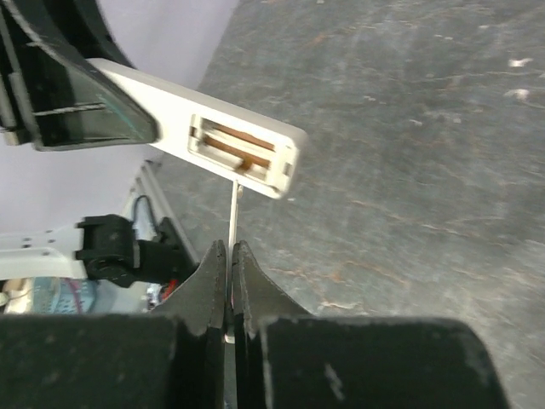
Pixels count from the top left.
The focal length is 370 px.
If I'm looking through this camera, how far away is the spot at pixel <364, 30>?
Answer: 39.8 centimeters
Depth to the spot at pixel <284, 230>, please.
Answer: 41.2 centimeters
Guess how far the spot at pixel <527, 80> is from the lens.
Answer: 27.3 centimeters
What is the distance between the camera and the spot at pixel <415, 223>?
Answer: 30.6 centimeters
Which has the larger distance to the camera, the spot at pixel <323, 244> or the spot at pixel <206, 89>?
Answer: the spot at pixel <206, 89>
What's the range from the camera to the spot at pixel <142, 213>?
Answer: 70.4 centimeters
